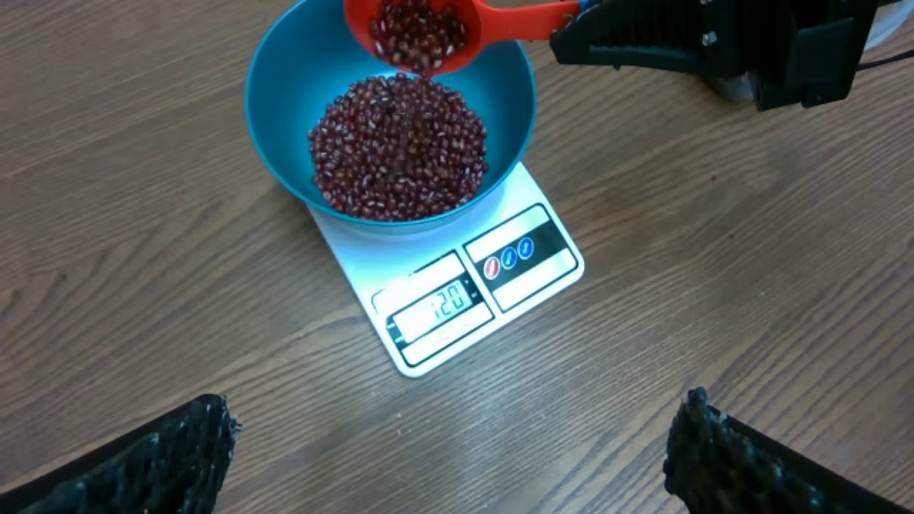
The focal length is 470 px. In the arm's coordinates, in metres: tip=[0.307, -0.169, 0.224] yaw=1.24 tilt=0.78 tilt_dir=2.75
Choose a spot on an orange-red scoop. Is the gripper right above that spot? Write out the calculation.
Orange-red scoop: at (529, 23)
Spot straight below the gripper: (434, 414)
Gap right in the image ~ 0.035 m
Gap up in the image ~ 0.163 m
Image right, in the arm's axes = (cos(yaw), sin(yaw)) = (cos(1.24), sin(1.24)) = (0.325, 0.946)
Image up, in the arm's axes = (-sin(yaw), cos(yaw)) = (-0.946, 0.325)
Move = gap right * image right + gap up * image up = 0.035 * (0.325, 0.946) + 0.163 * (-0.946, 0.325) = (-0.143, 0.086) m
Goal = tip + move = (0.307, -0.169) + (-0.143, 0.086) = (0.164, -0.083) m
Distance to move = sqrt((-0.143)**2 + 0.086**2) = 0.167 m
Lined up (within 0.02 m)? 0.167 >= 0.02, so no
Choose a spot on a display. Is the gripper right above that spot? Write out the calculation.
Display: at (449, 300)
Spot straight below the gripper: (434, 414)
Gap right in the image ~ 0.009 m
Gap up in the image ~ 0.074 m
Image right, in the arm's axes = (cos(yaw), sin(yaw)) = (cos(1.24), sin(1.24)) = (0.325, 0.946)
Image up, in the arm's axes = (-sin(yaw), cos(yaw)) = (-0.946, 0.325)
Move = gap right * image right + gap up * image up = 0.009 * (0.325, 0.946) + 0.074 * (-0.946, 0.325) = (-0.067, 0.033) m
Goal = tip + move = (0.307, -0.169) + (-0.067, 0.033) = (0.240, -0.136) m
Distance to move = sqrt((-0.067)**2 + 0.033**2) = 0.075 m
Lined up (within 0.02 m)? 0.075 >= 0.02, so no
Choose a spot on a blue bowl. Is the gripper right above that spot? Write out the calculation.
Blue bowl: at (312, 59)
Spot straight below the gripper: (434, 414)
Gap right in the image ~ -0.088 m
Gap up in the image ~ 0.222 m
Image right, in the arm's axes = (cos(yaw), sin(yaw)) = (cos(1.24), sin(1.24)) = (0.325, 0.946)
Image up, in the arm's axes = (-sin(yaw), cos(yaw)) = (-0.946, 0.325)
Move = gap right * image right + gap up * image up = -0.088 * (0.325, 0.946) + 0.222 * (-0.946, 0.325) = (-0.239, -0.011) m
Goal = tip + move = (0.307, -0.169) + (-0.239, -0.011) = (0.068, -0.180) m
Distance to move = sqrt((-0.239)**2 + (-0.011)**2) = 0.239 m
Lined up (within 0.02 m)? 0.239 >= 0.02, so no
